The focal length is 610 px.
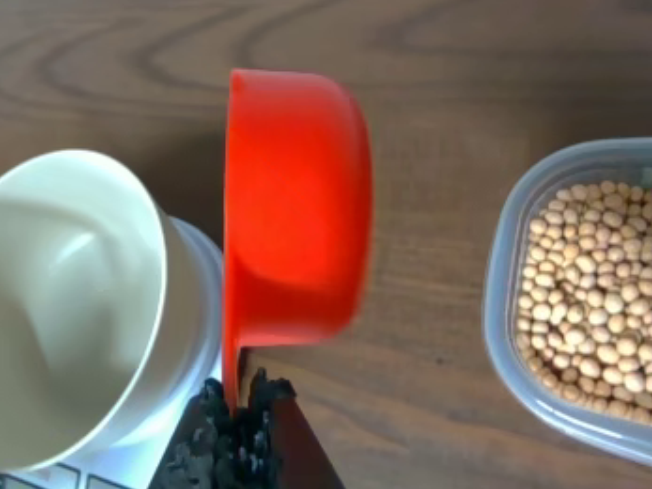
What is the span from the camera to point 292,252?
0.306ft

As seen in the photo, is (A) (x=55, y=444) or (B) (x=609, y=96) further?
(B) (x=609, y=96)

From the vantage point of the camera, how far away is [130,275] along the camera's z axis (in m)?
0.35

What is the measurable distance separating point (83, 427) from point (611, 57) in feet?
1.15

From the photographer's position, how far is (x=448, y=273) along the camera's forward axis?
338 mm

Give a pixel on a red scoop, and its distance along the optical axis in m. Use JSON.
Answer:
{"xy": [297, 209], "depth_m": 0.093}

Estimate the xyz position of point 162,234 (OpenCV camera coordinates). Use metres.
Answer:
(-0.076, -0.005, 0.275)

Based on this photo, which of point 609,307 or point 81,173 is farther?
point 81,173

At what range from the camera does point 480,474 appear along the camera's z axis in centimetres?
30.3

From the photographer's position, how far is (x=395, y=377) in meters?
0.33

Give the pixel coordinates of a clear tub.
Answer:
(512, 245)

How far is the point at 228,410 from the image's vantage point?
0.09 m

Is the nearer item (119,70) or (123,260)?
(123,260)

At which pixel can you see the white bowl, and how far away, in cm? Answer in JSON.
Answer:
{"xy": [51, 311], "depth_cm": 36.2}

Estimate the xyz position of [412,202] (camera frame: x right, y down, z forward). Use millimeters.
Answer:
(47, -24, 357)

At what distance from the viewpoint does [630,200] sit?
10.55 inches

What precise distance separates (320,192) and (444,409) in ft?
0.81

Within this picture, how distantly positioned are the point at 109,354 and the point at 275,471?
0.31 meters

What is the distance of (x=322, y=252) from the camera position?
9.5cm

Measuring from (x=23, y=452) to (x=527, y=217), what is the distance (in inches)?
10.32
